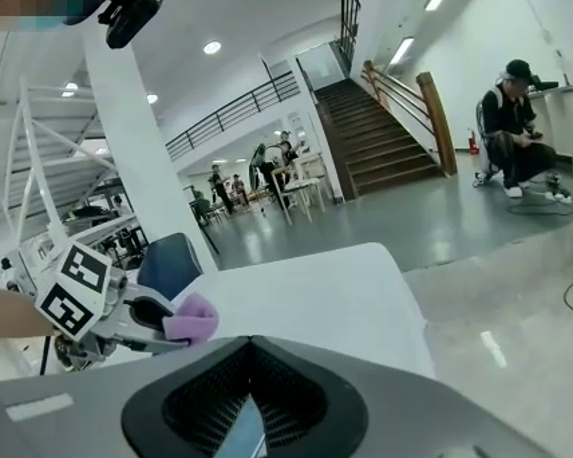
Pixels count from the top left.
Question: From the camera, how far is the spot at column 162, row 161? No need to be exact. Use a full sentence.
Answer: The spot at column 162, row 161 lies at roughly 1.0 m from the camera.

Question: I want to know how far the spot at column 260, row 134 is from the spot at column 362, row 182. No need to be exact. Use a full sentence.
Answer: The 3D distance between the spot at column 260, row 134 and the spot at column 362, row 182 comes to 4.6 m.

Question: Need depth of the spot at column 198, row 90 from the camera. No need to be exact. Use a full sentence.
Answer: The estimated depth of the spot at column 198, row 90 from the camera is 5.6 m.

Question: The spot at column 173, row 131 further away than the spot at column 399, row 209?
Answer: yes

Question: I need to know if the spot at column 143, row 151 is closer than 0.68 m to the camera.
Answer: no

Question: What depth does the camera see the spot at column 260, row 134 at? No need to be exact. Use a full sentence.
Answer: From the lens, the spot at column 260, row 134 is about 6.2 m away.

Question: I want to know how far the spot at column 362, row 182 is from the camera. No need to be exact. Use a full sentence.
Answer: Measured from the camera, the spot at column 362, row 182 is 2.8 m away.

